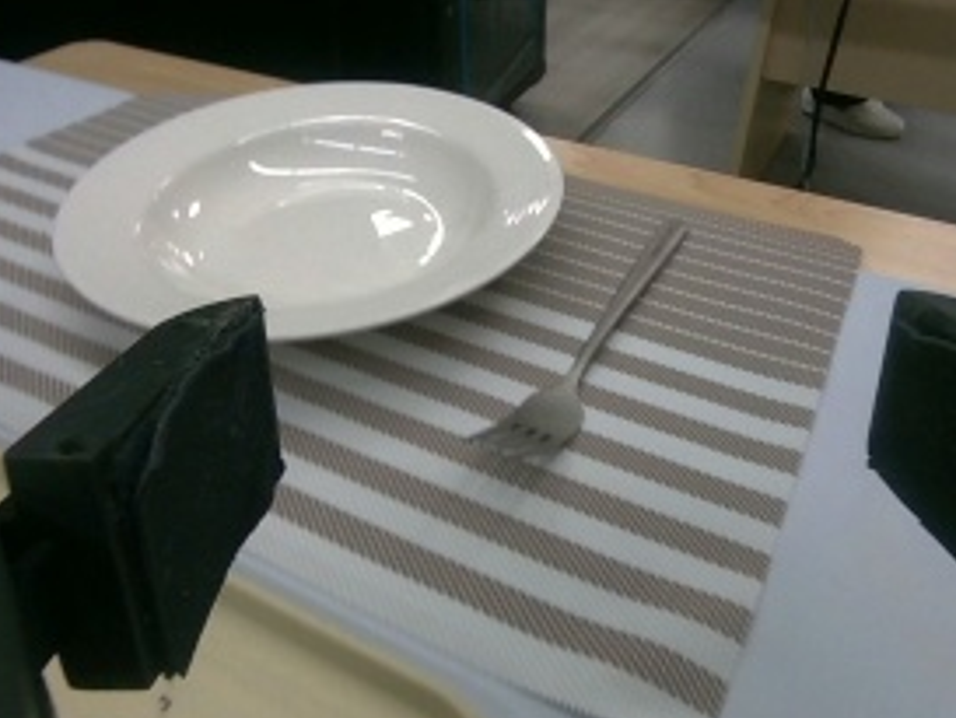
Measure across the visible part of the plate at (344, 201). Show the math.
True span ≈ 20.5 cm
Edges: (59, 261), (553, 162)
Apparent span = √((553 − 59)² + (261 − 162)²) = 504 px
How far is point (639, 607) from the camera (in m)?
0.218
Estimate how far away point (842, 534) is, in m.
0.238
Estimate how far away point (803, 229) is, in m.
0.404
